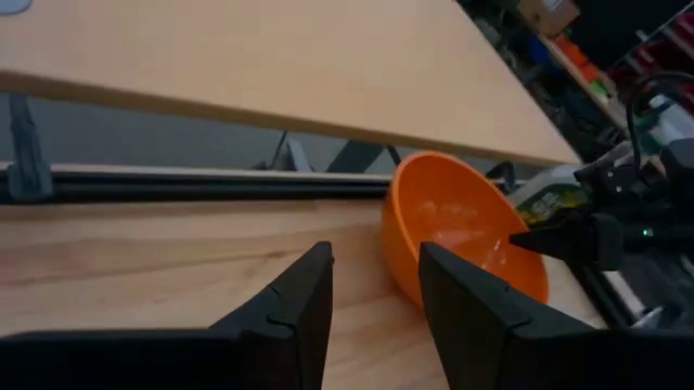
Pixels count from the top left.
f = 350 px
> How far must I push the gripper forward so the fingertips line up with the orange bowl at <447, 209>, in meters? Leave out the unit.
0.339
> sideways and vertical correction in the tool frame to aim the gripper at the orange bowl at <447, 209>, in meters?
right: 0.118, then down: 0.118
